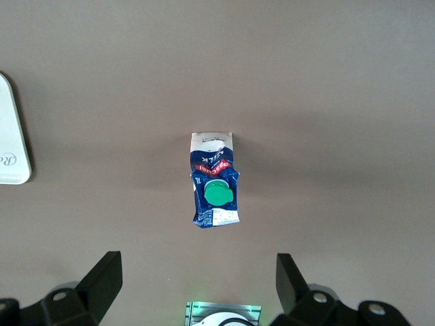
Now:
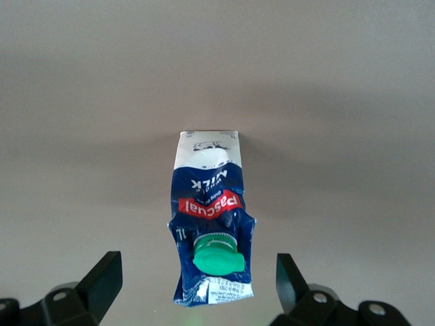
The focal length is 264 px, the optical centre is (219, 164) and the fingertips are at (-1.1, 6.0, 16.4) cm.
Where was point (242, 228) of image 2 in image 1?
[231, 177]
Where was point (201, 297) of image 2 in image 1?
[209, 221]
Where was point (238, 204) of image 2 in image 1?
[229, 165]
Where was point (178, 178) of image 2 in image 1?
[193, 156]
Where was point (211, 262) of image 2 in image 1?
[214, 196]
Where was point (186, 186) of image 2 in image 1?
[199, 160]
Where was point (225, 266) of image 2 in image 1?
[222, 198]
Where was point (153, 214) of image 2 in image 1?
[171, 194]
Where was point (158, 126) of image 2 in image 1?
[176, 129]
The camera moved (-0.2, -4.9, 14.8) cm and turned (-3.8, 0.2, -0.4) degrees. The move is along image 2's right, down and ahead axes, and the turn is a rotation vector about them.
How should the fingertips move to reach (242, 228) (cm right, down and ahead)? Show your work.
In image 1: (231, 177)
Lens distortion: small
Corrected for the turn = (231, 177) rotated by (3.8, -0.2, 0.4) degrees = (230, 160)
Shift in y = 160 - 228 = -68 px
Pixels from centre = 160 - 164 = -4 px
Depth = (focal length * move down - pixels from centre * move ahead) / shift = (264 * (-4.9) - (-4) * 14.8) / (-68) = (-1293.6 - (-59.2)) / (-68) = -1234.4 / (-68) = 18.2 cm
Right of the camera = (x - centre x) * depth / focal length = (242 - 219) * 18.2 / 264 = 1.6 cm
Down from the camera = (y - centre y) * depth / focal length = (228 - 164) * 18.2 / 264 = 4.4 cm
From the fingertips = (right, down, depth) - fingertips = (1.6, 4.4, 18.2) - (-1.1, 6.0, 16.4) = (2.7, -1.6, 1.8) cm
Is that point where the fingertips would close? no
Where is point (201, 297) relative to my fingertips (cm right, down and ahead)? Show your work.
In image 1: (209, 221)
Lens distortion: small
Corrected for the turn = (209, 221) rotated by (3.8, -0.2, 0.4) degrees = (208, 203)
Shift in y = 203 - 297 = -94 px
Pixels from centre = 203 - 164 = 39 px
Depth = (focal length * move down - pixels from centre * move ahead) / shift = (264 * (-4.9) - 39 * 14.8) / (-94) = (-1293.6 - 577.2) / (-94) = -1870.8 / (-94) = 19.9 cm
Right of the camera: about -1.4 cm
Down from the camera: about 10.2 cm
From the fingertips = (right, down, depth) - fingertips = (-1.4, 10.2, 19.9) - (-1.1, 6.0, 16.4) = (-0.3, 4.2, 3.5) cm
Is that point where the fingertips would close? no
